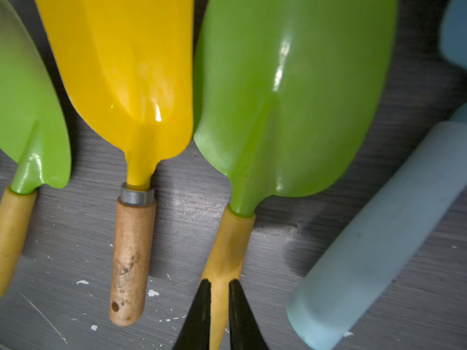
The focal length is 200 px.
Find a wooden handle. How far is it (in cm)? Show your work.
Location: (135, 220)
Opposite edges: (113, 261), (148, 264)
Apparent size = sqrt((148 - 113)**2 + (264 - 261)**2) = 35 px
Real size ~ 2.0 cm
Distance = focal length * real size / apparent size = 200 * 2.0 / 35 = 11.4 cm
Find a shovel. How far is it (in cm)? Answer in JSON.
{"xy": [20, 112], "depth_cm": 12.1}
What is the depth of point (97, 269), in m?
0.166
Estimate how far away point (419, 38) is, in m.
0.068
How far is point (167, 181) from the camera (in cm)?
11.6
